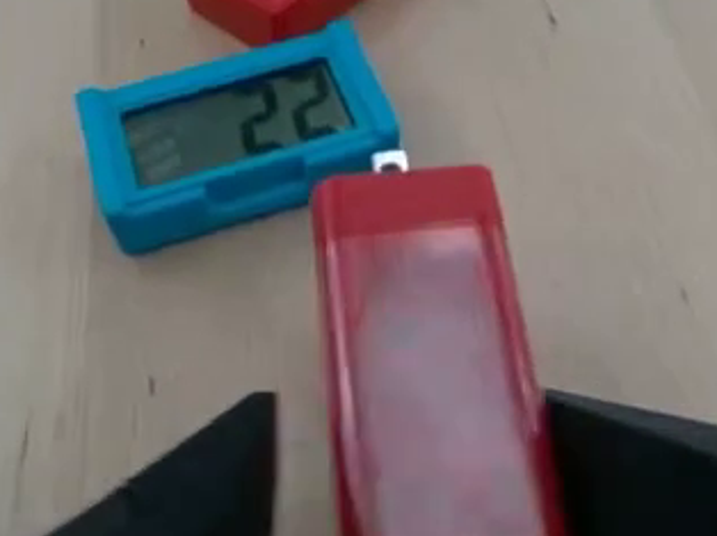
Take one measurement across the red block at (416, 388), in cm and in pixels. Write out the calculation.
Actual size ≈ 2.7 cm
Opposite edges: (328, 397), (535, 378)
Size in pixels = √((535 - 328)² + (397 - 378)²) = 208 px
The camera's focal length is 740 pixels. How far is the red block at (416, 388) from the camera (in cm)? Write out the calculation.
Distance = focal length · actual size / size in pixels = 740 · 2.7 / 208 = 9.6 cm
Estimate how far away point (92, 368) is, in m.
0.14
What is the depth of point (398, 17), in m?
0.19
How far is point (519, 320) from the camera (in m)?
0.10
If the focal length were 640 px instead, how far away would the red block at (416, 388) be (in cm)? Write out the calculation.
Distance = focal length · actual size / size in pixels = 640 · 2.7 / 208 = 8.3 cm
